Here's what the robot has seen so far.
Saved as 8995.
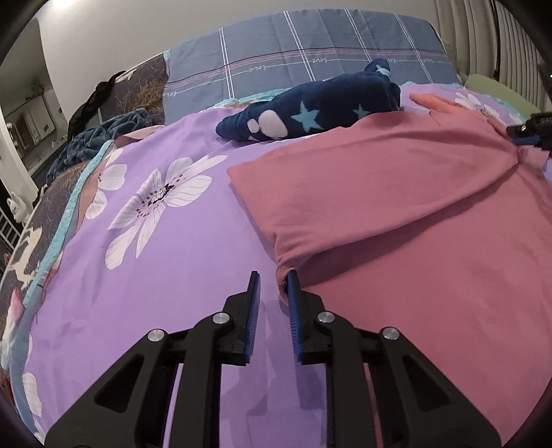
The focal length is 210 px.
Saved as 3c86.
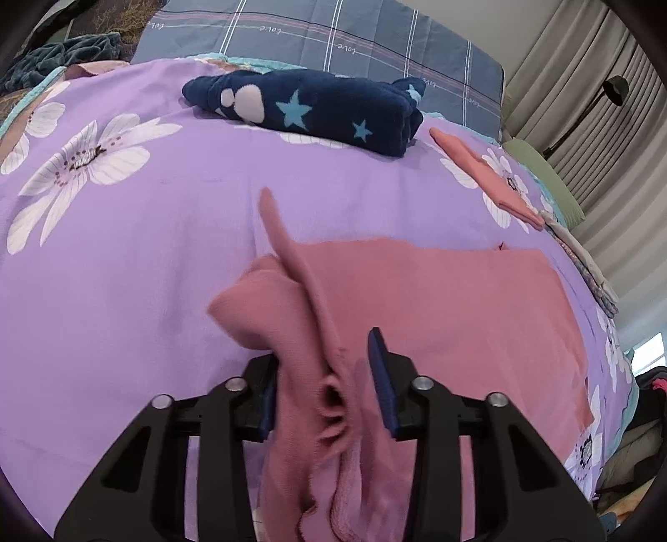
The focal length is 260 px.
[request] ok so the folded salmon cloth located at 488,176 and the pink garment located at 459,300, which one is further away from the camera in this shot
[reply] the folded salmon cloth
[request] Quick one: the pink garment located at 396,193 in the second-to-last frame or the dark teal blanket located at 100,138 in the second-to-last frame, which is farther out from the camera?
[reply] the dark teal blanket
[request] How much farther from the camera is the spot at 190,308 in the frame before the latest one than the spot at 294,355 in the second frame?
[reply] 0.045 m
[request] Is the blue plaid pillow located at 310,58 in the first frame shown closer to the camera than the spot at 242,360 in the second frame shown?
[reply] no
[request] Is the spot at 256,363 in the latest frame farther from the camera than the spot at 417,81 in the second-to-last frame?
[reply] no
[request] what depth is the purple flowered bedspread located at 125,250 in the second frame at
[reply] approx. 0.127 m
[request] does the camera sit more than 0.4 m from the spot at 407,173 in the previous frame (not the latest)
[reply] no
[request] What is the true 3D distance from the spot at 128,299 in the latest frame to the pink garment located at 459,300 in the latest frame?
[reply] approx. 0.227 m
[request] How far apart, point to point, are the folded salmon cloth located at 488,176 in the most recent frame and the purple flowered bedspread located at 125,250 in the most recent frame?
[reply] approx. 0.523 m
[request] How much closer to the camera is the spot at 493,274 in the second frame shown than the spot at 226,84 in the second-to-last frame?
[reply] 0.440 m
